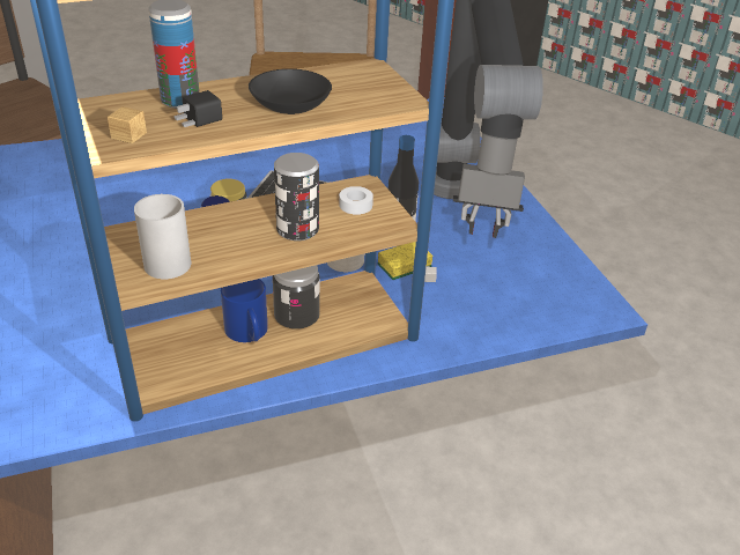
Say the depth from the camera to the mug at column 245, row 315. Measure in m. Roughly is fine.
1.3

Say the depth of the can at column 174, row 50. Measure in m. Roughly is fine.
1.0

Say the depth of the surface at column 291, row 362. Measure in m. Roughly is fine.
1.3

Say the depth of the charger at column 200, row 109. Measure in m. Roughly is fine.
1.0

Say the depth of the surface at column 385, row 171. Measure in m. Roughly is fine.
1.8

